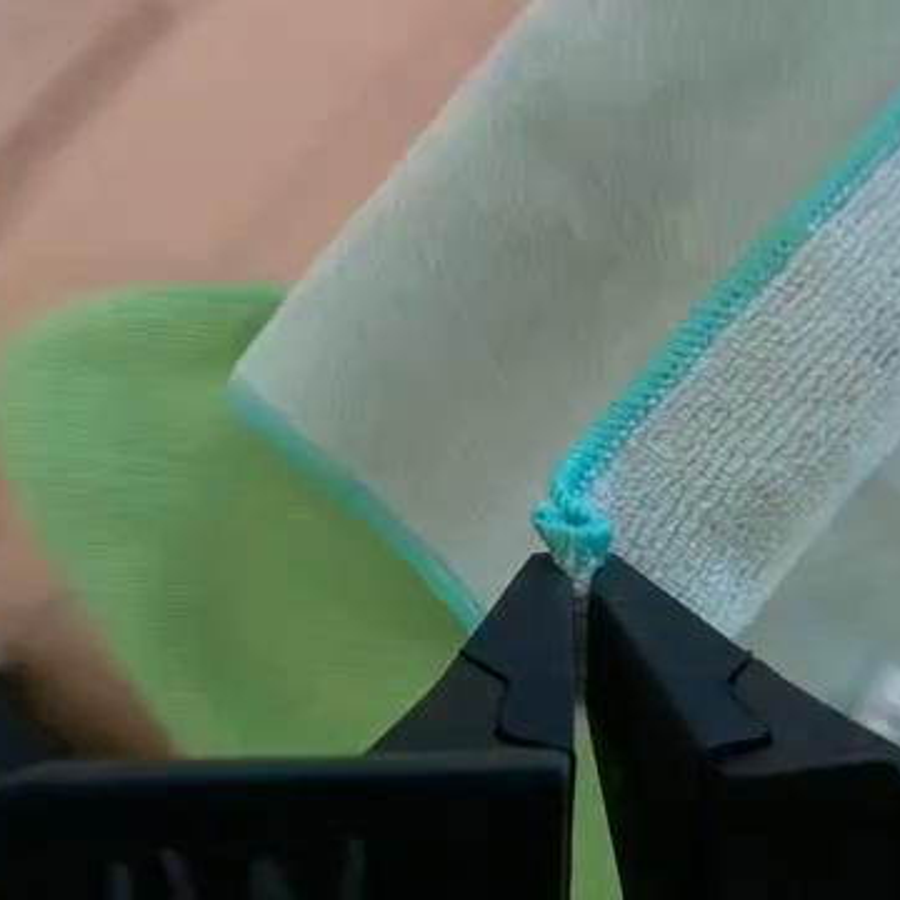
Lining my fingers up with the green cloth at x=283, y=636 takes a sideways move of 6.0 centimeters left.
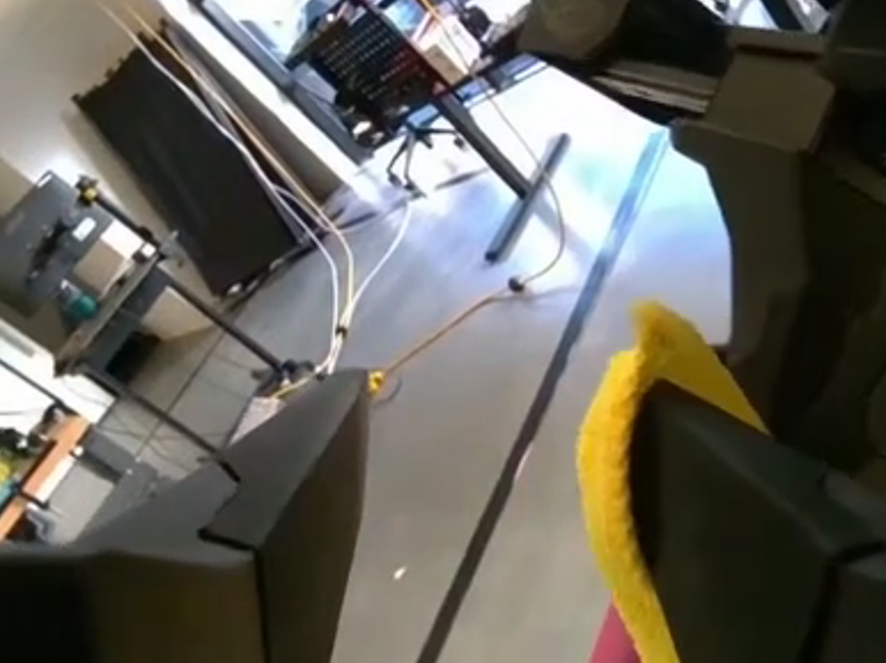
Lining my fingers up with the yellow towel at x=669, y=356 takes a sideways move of 2.2 centimeters right.
